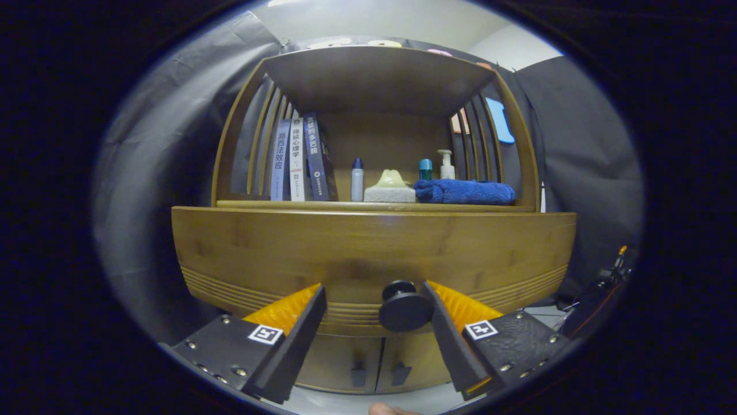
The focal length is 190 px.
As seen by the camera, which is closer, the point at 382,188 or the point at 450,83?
the point at 382,188

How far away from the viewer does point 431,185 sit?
0.343 m

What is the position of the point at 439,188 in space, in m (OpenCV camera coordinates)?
(0.114, -0.054, 0.309)

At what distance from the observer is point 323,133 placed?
0.477m

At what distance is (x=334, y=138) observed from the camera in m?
0.575

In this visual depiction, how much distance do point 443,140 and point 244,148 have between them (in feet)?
2.020

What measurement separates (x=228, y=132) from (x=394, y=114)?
1.801 feet

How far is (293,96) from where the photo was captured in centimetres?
42.7

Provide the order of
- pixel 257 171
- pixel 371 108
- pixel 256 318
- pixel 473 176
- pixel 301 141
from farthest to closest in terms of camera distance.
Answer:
pixel 371 108
pixel 473 176
pixel 301 141
pixel 257 171
pixel 256 318

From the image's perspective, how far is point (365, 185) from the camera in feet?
1.923

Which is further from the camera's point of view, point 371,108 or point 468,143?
point 371,108

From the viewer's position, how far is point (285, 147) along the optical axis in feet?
1.322

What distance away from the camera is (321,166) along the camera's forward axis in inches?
16.36

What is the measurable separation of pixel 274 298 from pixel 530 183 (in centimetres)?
43.0

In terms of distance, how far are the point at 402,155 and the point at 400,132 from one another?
10.0 cm

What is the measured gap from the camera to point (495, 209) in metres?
0.234

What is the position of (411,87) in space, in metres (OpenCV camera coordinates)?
(0.109, -0.413, 0.407)

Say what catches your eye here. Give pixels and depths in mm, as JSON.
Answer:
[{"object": "shelf roof", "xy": [374, 80], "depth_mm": 382}, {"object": "folded blue towel", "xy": [464, 192], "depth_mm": 291}, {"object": "pale sponge-like block", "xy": [390, 188], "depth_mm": 247}, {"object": "small bottle", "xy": [357, 180], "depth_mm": 491}, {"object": "teal-capped bottle", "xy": [425, 169], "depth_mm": 494}]
